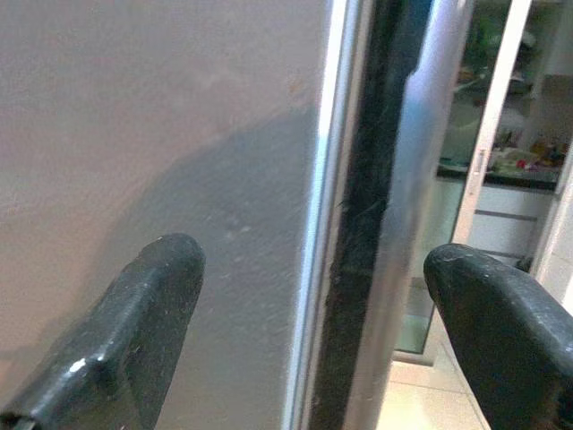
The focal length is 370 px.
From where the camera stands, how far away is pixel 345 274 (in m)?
0.12

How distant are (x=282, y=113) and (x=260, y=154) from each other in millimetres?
14

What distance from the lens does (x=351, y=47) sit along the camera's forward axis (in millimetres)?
101

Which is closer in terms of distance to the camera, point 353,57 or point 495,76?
point 353,57

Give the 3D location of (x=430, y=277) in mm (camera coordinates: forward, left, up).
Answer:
(107, -41, -18)

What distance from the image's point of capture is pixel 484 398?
0.242 feet

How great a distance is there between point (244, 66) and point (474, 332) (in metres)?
0.09

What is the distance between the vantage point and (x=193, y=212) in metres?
0.11

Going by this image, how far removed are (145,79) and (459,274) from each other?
0.325ft

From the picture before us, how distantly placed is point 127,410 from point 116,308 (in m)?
0.02

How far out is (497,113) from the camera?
3.675ft

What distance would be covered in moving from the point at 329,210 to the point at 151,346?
6.9cm

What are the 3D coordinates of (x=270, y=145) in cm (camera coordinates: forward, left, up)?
(11.1, 0.6, 2.2)

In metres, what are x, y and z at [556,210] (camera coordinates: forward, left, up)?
(1.230, -0.905, 0.021)

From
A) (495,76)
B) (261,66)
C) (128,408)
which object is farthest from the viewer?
(495,76)

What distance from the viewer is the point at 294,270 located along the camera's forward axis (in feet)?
0.42

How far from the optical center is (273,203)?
4.59 inches

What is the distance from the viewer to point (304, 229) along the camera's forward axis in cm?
12.0

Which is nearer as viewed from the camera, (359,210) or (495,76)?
(359,210)

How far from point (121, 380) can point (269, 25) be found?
0.09 metres

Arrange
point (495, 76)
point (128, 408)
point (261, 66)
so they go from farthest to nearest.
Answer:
point (495, 76) > point (261, 66) > point (128, 408)

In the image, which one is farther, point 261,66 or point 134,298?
point 261,66

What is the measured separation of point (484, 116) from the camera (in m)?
1.14
